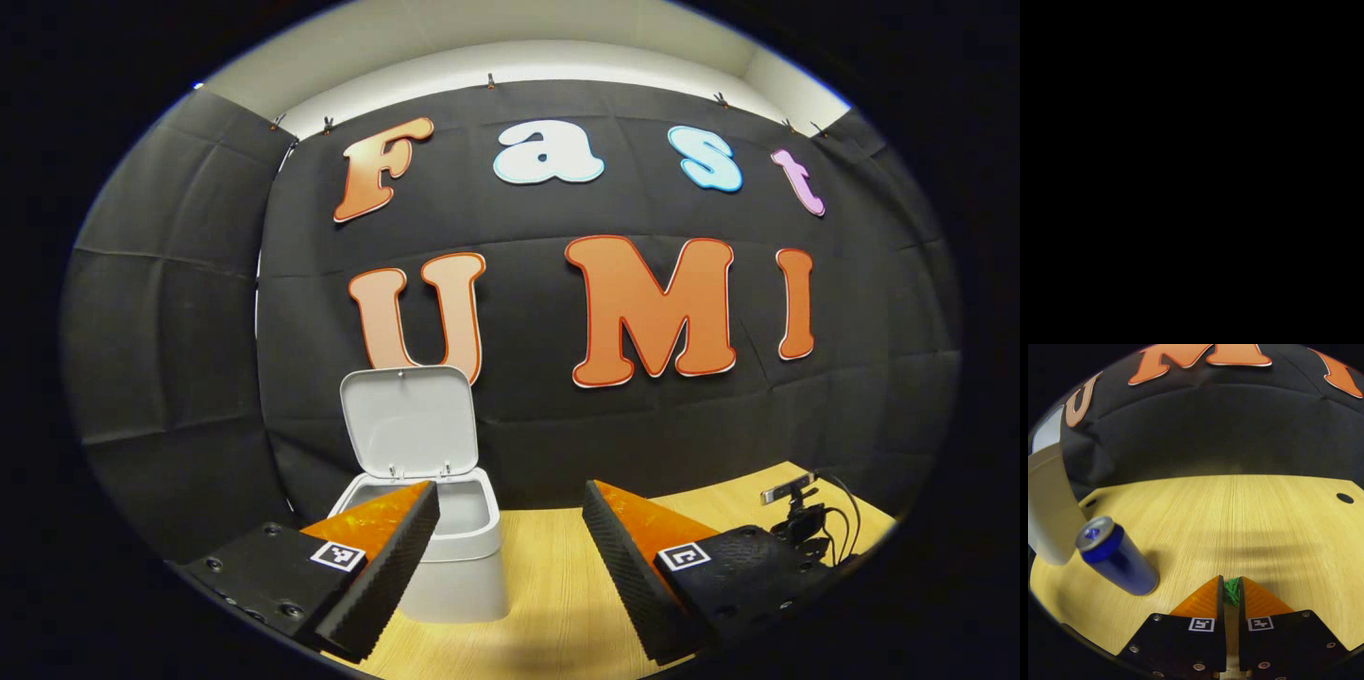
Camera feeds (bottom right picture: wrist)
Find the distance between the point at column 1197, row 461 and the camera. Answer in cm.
Around 41.0 centimeters

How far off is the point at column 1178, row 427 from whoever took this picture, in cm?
Around 35.5 centimeters

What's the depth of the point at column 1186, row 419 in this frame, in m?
Around 0.335 meters

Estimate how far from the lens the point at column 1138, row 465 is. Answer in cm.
Around 45.9 centimeters

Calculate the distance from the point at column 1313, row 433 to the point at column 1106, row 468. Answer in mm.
Around 673 millimeters

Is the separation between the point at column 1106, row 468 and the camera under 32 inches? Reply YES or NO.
YES

